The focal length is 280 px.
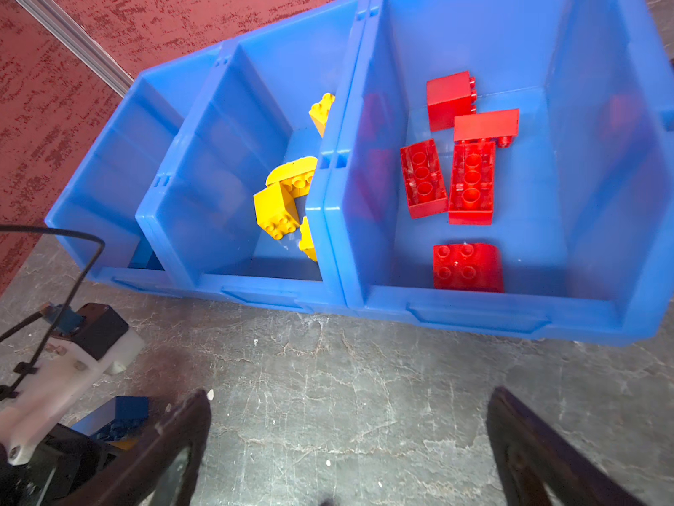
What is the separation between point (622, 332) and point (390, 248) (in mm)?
145

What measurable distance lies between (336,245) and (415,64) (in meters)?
0.20

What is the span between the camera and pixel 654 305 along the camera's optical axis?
120 millimetres

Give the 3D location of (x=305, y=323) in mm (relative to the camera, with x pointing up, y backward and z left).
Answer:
(-59, -258, 28)

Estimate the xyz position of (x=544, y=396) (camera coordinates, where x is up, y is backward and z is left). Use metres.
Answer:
(-0.084, -0.175, -0.129)

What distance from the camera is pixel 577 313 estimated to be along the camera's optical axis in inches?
5.48

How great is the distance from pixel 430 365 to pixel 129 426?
0.912 ft

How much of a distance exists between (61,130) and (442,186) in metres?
0.77

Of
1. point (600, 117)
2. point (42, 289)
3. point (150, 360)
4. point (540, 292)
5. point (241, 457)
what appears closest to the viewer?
point (600, 117)

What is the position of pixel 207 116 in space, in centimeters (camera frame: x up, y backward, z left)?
(11.5, -25.6, 11.7)

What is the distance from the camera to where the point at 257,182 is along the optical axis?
1.029 feet

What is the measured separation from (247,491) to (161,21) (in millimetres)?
686

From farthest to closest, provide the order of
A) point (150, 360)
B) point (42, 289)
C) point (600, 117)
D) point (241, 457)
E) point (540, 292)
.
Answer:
point (42, 289) > point (150, 360) > point (241, 457) > point (540, 292) > point (600, 117)

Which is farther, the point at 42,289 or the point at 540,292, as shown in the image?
the point at 42,289

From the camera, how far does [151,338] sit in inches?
12.73

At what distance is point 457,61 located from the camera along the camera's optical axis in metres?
0.25

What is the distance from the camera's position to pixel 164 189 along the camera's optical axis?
22.4cm

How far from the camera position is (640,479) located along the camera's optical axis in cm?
14.8

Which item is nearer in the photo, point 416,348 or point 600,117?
point 600,117

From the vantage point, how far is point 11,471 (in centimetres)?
17.5

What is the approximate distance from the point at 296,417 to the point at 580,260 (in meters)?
0.23

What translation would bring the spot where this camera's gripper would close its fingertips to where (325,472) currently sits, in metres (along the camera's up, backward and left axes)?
(-0.098, -0.110, 0.009)

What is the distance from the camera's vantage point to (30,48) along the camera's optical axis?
1.782 feet

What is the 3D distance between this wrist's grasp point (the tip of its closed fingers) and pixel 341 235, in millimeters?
86

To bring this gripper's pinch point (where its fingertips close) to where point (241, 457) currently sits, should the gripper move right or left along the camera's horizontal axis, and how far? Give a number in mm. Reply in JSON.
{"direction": "left", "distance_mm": 78}

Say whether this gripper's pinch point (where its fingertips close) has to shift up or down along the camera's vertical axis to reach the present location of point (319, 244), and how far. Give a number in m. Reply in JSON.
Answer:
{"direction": "up", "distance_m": 0.053}

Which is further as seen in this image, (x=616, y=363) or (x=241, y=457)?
(x=241, y=457)
